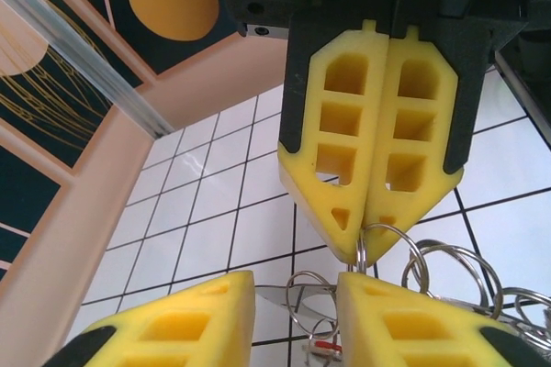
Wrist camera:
Check whether the red tag located at <324, 349> sits less than 20 centimetres away from the jaw tips. Write 1 for yes and 0 for no.
0

